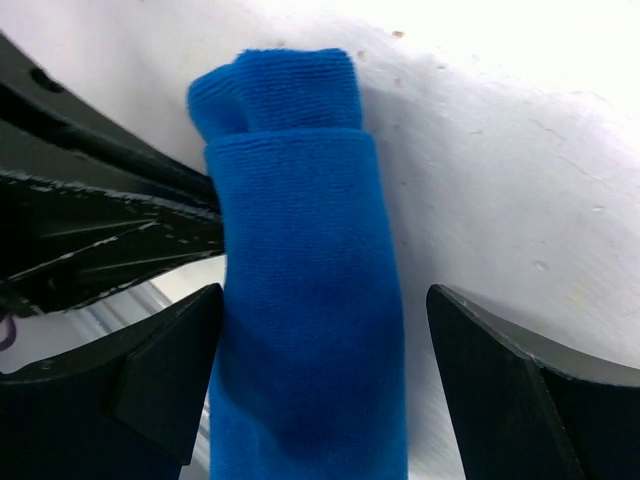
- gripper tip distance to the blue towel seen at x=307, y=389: 3.7 centimeters
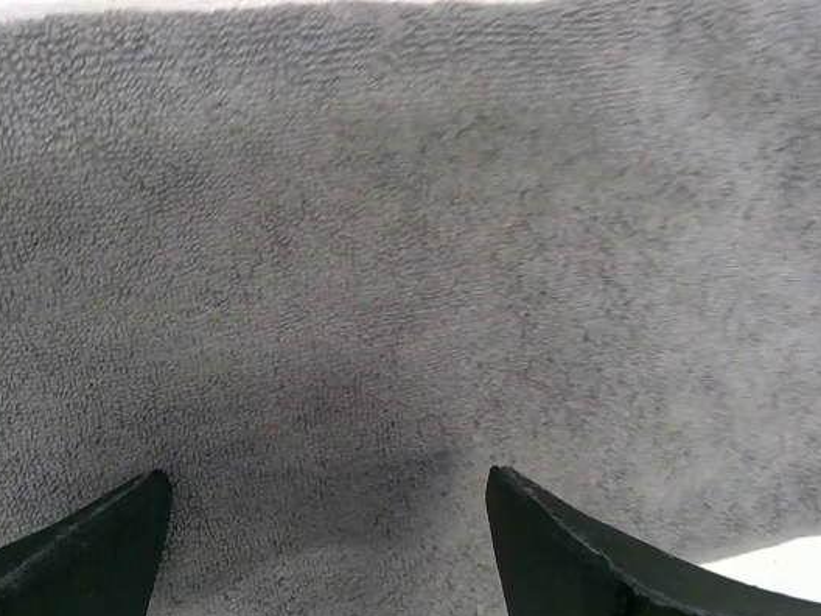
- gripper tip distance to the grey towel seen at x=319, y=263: 5.2 centimeters
